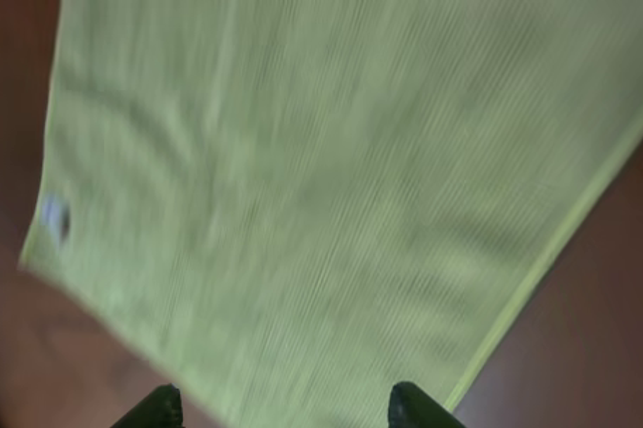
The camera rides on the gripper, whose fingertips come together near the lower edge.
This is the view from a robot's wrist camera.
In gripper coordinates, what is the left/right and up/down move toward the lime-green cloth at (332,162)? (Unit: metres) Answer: 0.023 metres to the right, then 0.023 metres up
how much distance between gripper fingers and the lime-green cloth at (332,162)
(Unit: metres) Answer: approx. 0.133 metres
